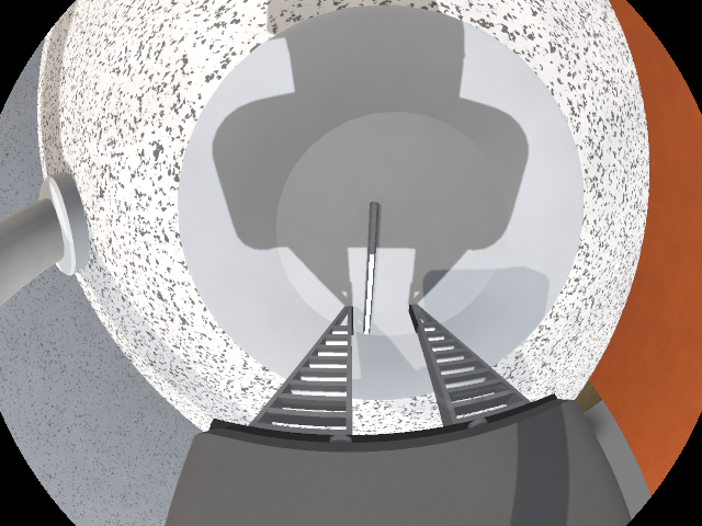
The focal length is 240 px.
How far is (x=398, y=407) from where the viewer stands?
162 millimetres

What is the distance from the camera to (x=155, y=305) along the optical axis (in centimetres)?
12.6

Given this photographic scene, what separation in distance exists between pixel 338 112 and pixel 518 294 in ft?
0.393

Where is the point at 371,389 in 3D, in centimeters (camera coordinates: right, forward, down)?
(1.2, 12.4, 7.4)

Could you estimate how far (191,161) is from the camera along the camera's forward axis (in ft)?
0.230

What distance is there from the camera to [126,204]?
0.310 ft

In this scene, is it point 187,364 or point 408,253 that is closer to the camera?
point 408,253

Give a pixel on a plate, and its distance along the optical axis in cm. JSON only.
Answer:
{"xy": [403, 148], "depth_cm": 8.3}

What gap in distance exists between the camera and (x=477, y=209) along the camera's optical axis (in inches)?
3.61

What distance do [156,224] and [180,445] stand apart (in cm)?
54.0

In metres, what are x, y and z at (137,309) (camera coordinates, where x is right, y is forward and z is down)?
(-0.166, 0.129, 0.036)

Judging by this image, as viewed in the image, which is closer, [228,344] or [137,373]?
[228,344]

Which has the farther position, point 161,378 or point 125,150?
point 161,378

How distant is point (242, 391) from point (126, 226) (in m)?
0.152

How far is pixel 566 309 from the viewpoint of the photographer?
0.121m

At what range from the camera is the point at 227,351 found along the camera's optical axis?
139 millimetres

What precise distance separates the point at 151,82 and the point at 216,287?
0.118 meters

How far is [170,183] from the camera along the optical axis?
0.091 m
